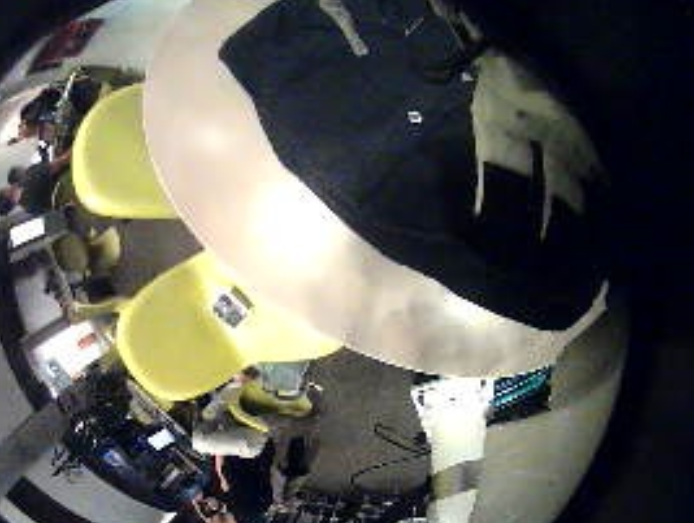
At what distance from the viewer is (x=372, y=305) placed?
7.78 inches

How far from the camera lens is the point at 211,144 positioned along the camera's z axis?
0.580 ft

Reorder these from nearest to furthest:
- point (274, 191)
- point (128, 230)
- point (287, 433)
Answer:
point (274, 191) → point (287, 433) → point (128, 230)

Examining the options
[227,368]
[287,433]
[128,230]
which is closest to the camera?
[227,368]

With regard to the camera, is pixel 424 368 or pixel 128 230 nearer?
pixel 424 368

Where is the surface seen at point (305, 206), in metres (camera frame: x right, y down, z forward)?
(-0.037, -0.053, 0.184)

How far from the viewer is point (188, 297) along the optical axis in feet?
1.79

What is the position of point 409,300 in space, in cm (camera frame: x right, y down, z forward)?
(6.1, 3.6, 19.1)

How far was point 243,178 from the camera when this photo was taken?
184mm

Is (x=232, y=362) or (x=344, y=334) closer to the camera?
(x=344, y=334)

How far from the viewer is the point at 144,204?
259 mm

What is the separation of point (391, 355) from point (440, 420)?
0.608ft

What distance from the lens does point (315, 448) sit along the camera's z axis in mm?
958

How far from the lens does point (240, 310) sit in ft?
1.94

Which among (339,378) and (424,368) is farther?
(339,378)

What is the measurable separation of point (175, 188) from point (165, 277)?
47.0cm

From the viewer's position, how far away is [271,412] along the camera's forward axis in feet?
3.60

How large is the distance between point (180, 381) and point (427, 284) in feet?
2.43

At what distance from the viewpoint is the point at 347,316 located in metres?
0.20

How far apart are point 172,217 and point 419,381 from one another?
59.1 cm

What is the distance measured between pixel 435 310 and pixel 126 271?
2972mm

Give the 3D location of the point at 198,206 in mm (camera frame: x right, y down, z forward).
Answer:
(-179, -79, 199)

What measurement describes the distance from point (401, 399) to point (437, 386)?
3.890 feet
